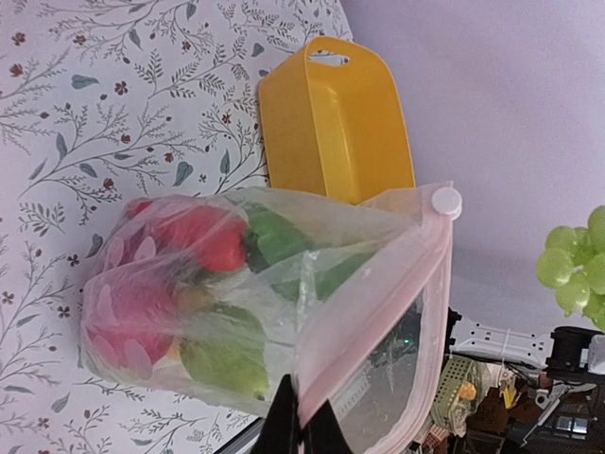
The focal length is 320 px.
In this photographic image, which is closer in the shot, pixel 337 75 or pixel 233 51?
pixel 233 51

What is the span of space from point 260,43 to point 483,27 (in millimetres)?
420

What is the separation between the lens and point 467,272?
27.89 inches

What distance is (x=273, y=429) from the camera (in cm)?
6.3

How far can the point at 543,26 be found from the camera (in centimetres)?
38.6

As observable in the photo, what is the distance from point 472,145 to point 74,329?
0.718m

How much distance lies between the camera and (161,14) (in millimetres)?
328

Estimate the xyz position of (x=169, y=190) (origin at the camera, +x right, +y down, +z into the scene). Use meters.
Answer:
(-0.147, -0.037, 0.345)

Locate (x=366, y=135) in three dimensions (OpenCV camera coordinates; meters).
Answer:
(0.113, -0.148, 0.526)

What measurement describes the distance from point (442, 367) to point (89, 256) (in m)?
0.973

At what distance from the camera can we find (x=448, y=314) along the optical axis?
0.529 m

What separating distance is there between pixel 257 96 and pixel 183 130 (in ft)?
0.422

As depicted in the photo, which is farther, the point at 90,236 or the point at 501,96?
the point at 501,96

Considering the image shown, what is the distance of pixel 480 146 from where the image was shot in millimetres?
573

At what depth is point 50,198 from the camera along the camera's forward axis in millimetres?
254

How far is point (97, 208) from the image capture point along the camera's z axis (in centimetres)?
28.9

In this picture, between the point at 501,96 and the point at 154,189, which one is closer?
the point at 154,189

